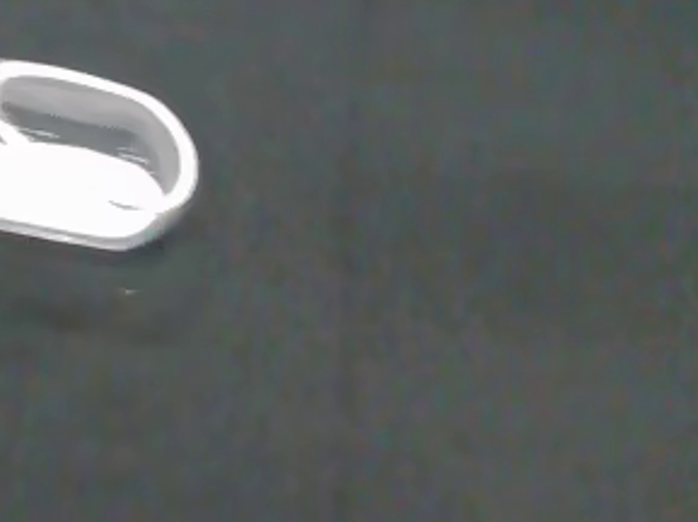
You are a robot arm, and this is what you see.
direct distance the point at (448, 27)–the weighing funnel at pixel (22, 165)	11.4 cm
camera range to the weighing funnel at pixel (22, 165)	31.5 cm
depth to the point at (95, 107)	32.6 cm
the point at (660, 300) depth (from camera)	33.3 cm
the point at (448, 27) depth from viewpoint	36.8 cm
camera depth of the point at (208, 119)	33.6 cm
